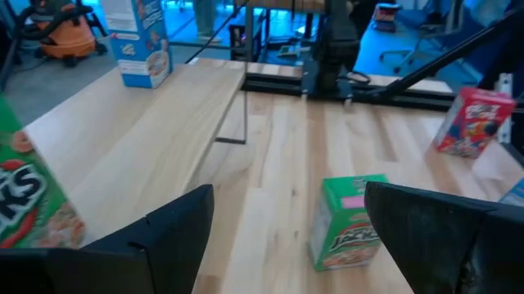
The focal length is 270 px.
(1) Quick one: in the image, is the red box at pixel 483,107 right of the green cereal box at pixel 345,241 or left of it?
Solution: right
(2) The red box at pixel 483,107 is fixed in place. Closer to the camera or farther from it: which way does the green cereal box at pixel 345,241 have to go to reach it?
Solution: farther
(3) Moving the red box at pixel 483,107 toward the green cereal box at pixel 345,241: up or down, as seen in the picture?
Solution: down
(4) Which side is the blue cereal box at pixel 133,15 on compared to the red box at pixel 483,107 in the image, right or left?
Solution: left
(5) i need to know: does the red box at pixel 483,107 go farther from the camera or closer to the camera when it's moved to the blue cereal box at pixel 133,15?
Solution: closer
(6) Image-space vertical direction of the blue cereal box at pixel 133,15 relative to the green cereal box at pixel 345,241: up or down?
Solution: up
